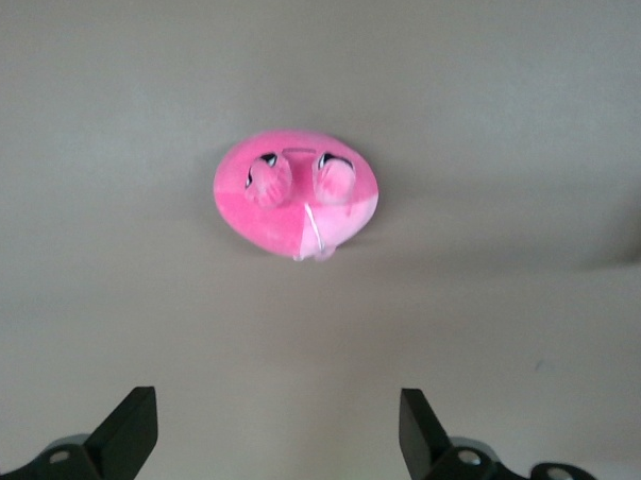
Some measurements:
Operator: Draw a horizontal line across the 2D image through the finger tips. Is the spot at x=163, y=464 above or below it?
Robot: Below.
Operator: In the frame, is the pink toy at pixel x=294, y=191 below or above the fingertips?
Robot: Above.
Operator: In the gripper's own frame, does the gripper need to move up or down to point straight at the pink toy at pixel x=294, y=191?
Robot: Up.
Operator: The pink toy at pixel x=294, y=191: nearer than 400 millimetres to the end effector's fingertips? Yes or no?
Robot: Yes.
